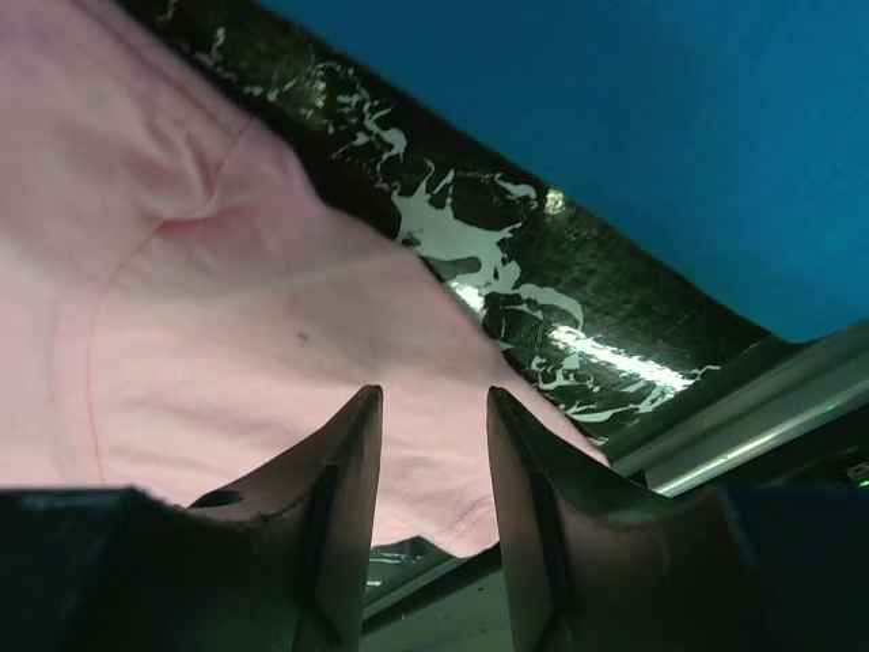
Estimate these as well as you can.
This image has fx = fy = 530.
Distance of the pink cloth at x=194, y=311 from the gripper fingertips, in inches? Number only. 2.6
